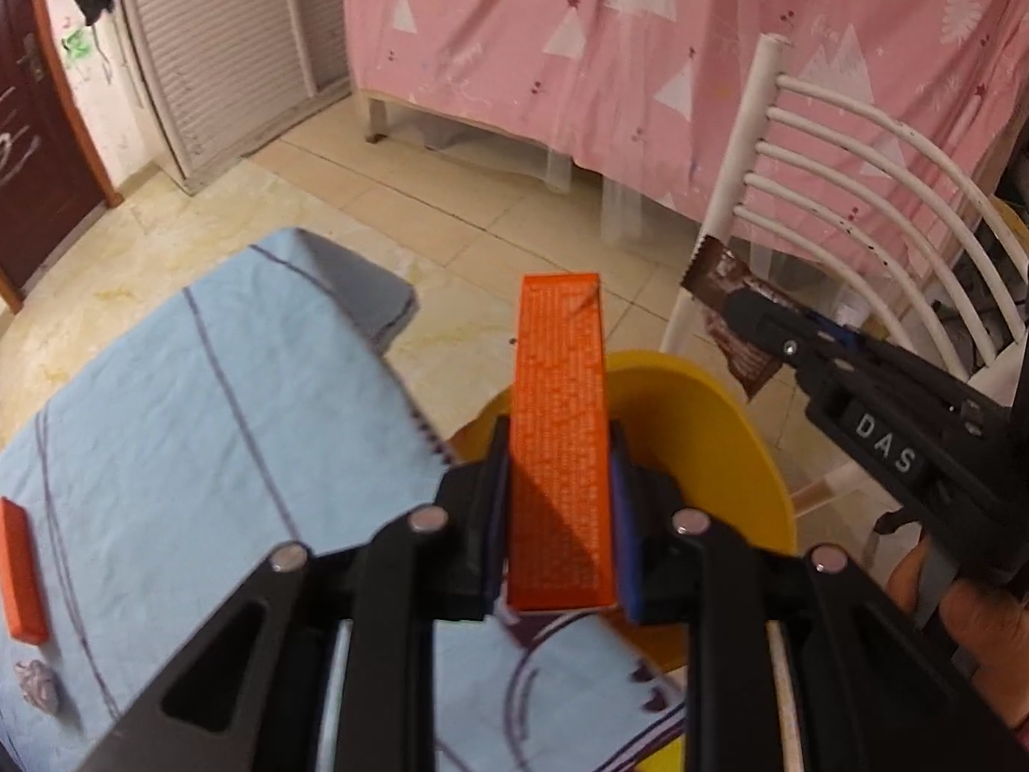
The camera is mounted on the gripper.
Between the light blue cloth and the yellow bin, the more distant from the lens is the yellow bin.
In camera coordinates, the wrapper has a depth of 18.9 centimetres.
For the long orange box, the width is 2.3 centimetres.
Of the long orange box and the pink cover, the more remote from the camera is the pink cover.
